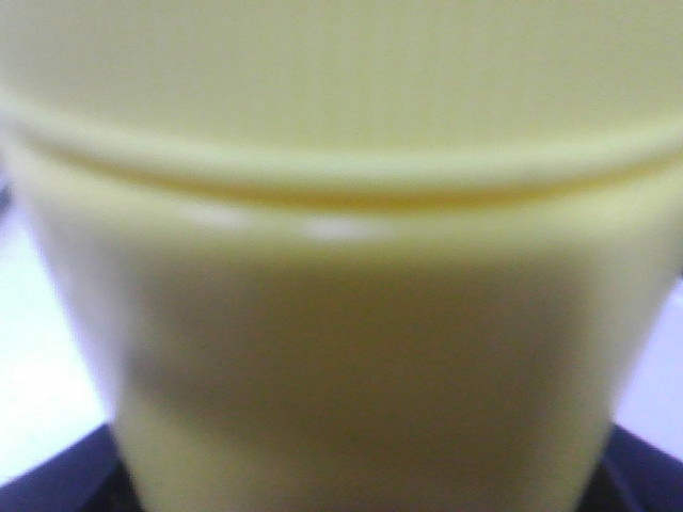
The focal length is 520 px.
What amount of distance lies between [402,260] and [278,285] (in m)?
0.04

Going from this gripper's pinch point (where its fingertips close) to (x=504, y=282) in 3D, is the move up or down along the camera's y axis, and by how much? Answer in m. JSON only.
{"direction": "up", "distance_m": 0.021}

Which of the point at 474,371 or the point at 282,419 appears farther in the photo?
the point at 474,371

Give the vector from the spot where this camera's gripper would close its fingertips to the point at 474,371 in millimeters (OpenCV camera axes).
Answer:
(33, 2, 22)

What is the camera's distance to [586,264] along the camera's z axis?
0.22 meters

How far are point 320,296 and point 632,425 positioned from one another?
0.429 feet

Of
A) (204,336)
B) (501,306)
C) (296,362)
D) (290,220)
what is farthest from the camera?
(204,336)

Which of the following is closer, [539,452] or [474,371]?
[539,452]

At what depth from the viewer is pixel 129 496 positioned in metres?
0.07

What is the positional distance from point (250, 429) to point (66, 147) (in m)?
0.16

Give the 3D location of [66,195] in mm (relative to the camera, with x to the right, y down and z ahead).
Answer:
(-91, -16, 178)

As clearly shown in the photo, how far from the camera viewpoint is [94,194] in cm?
17.5

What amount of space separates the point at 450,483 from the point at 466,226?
104 mm

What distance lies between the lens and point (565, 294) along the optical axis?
192 mm

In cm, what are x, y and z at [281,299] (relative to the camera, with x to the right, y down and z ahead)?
(-1.6, 1.6, 14.7)

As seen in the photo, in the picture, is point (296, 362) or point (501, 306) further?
point (501, 306)

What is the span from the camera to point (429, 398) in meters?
0.09

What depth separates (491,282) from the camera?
0.15m

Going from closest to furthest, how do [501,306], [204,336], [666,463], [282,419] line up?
[666,463] → [282,419] → [501,306] → [204,336]

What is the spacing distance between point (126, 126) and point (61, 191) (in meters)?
0.05

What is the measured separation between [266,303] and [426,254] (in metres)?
0.05

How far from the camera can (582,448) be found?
61 millimetres

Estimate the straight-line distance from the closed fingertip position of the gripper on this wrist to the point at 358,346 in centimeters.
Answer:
1.7

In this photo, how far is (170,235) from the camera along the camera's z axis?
0.17 metres

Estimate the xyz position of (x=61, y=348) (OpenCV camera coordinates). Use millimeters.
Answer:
(-130, 49, 249)

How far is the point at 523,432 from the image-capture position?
4.82 inches

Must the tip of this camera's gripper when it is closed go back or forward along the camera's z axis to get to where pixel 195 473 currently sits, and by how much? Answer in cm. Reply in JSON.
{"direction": "back", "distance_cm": 4.7}
